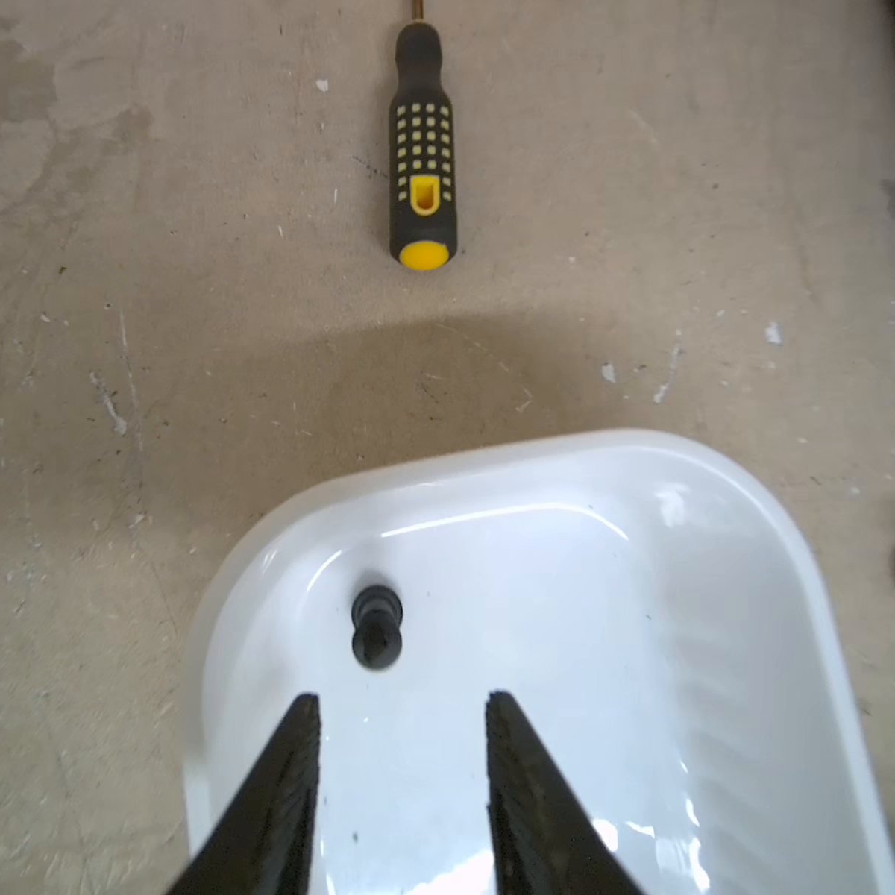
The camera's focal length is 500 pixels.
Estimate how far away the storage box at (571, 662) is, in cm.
12.4
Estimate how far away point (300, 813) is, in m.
0.08
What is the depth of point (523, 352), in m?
0.20
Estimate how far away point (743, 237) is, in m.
0.21
